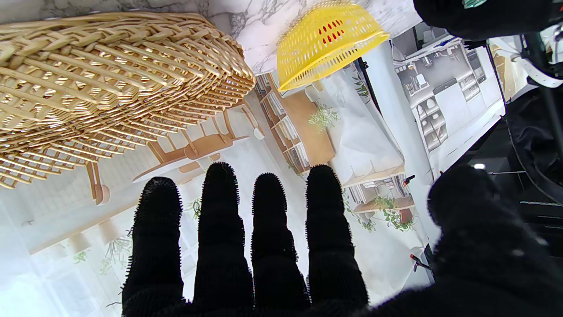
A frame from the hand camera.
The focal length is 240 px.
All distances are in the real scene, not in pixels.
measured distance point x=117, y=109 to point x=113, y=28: 19 centimetres
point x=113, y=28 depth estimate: 16 centimetres
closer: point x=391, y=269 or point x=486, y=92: point x=391, y=269
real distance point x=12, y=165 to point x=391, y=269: 135 centimetres
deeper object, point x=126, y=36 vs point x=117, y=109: point x=117, y=109
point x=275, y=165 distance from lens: 94 centimetres
